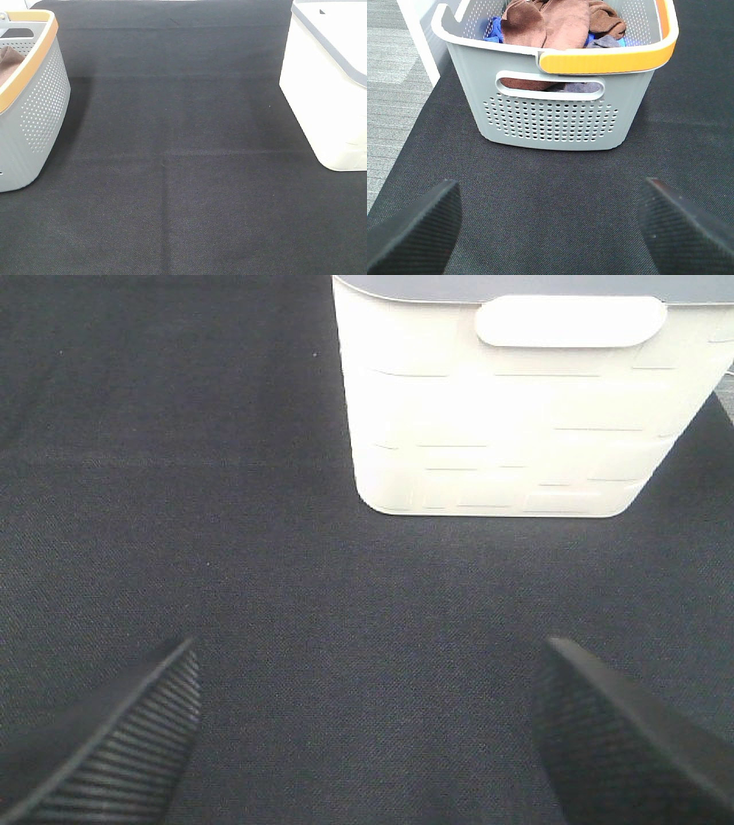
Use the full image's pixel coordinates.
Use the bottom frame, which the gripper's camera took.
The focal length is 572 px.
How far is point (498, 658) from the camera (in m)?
0.349
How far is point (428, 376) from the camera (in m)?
0.307
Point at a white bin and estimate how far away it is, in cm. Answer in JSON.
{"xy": [492, 425], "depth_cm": 33.7}
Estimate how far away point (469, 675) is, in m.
0.342
